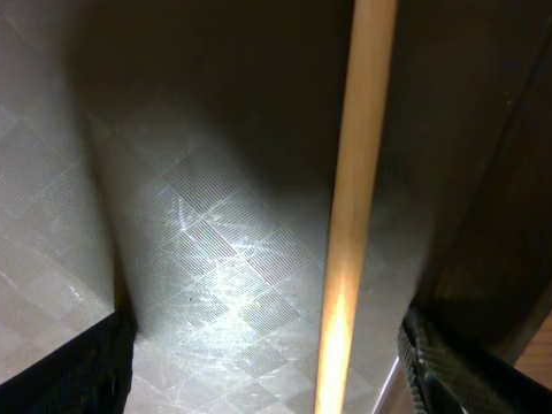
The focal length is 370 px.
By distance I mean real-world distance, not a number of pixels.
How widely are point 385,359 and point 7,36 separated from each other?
0.385ft

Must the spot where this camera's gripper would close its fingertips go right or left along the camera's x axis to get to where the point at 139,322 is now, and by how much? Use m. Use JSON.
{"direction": "left", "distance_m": 0.032}

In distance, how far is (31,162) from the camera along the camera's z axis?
0.247 feet

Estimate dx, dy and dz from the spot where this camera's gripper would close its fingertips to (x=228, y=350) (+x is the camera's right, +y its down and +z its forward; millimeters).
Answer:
(-9, 5, 9)

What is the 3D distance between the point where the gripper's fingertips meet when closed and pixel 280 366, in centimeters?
1.8

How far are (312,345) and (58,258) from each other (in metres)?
0.070

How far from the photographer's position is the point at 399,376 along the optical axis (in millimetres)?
112

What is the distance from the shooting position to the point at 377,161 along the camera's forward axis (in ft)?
0.258

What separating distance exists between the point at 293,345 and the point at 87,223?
0.205 ft

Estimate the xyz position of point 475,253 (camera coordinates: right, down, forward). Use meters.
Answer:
(0.048, 0.011, 0.091)

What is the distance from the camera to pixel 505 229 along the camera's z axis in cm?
8.9

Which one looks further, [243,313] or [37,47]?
[243,313]

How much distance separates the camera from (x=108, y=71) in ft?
0.221

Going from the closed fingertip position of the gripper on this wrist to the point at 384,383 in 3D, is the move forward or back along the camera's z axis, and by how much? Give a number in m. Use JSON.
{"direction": "forward", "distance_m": 0.019}

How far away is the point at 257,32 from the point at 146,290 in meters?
0.065

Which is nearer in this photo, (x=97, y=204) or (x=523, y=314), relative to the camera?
(x=97, y=204)

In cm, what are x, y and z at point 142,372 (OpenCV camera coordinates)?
(-3.9, 4.8, 10.7)

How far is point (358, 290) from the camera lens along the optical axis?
90 millimetres

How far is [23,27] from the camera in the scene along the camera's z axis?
0.208ft

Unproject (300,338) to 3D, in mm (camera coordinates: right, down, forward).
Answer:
(7, 36, 103)

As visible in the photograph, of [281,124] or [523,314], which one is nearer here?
[281,124]

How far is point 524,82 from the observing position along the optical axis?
7.2 centimetres

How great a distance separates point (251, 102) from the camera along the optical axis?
71 mm

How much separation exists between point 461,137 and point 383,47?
2.6 centimetres
